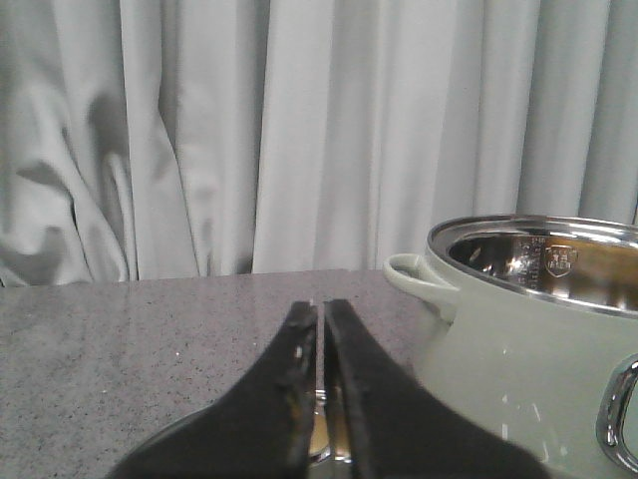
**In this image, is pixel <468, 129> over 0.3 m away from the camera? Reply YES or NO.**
YES

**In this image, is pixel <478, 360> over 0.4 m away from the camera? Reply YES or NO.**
NO

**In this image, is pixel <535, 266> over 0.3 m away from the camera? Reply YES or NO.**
YES

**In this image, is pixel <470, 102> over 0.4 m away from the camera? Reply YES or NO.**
YES

